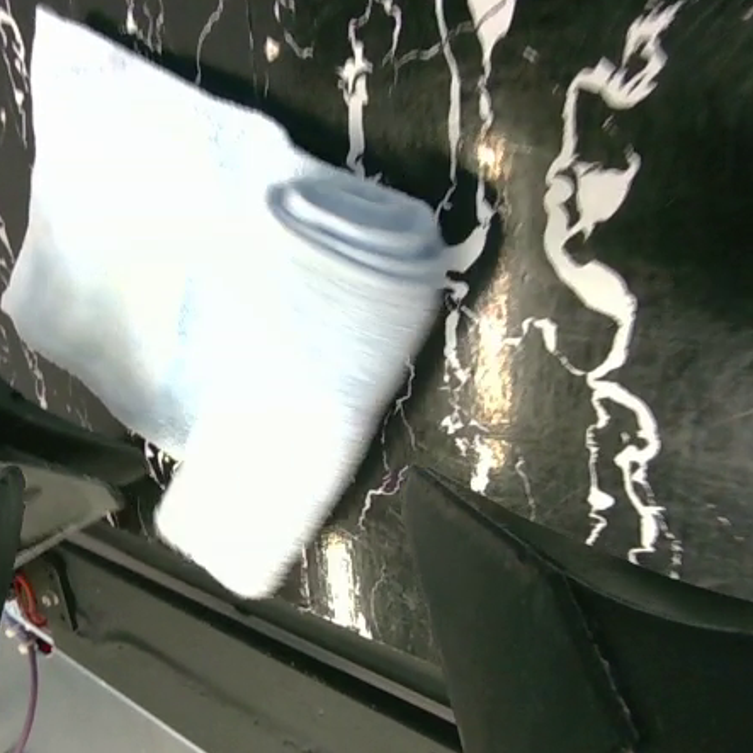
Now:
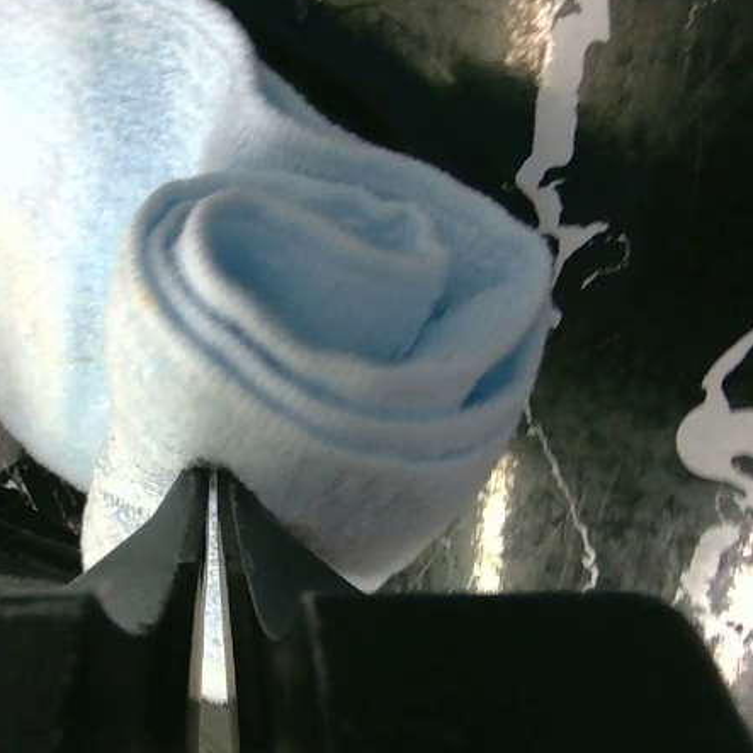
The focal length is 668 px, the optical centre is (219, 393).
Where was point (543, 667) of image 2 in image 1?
on the gripper
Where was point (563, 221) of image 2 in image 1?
[366, 178]
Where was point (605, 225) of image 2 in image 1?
[381, 176]
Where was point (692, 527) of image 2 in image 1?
[443, 320]
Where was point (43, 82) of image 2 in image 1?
[136, 140]
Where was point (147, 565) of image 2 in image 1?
on the gripper
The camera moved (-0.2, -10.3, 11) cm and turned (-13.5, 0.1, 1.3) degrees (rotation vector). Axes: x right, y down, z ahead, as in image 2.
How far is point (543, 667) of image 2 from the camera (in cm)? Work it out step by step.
In image 1: it moves with the camera, so can't triangulate
Depth ≈ 3.2 cm
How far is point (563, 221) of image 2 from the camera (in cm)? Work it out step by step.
In image 1: (366, 178)
Lens distortion: small
Without the rotation = (366, 178) rotated by (13.5, -0.1, -1.3) degrees = (374, -18)
Parallax in y = -18 - 221 = -239 px
Pixels from centre = -18 - 393 = -411 px
Depth = (focal length * move down - pixels from centre * move ahead) / parallax = (668 * (-10.3) - (-411) * 11) / (-239) = (-6880.4 - (-4521)) / (-239) = -2359.4 / (-239) = 9.9 cm
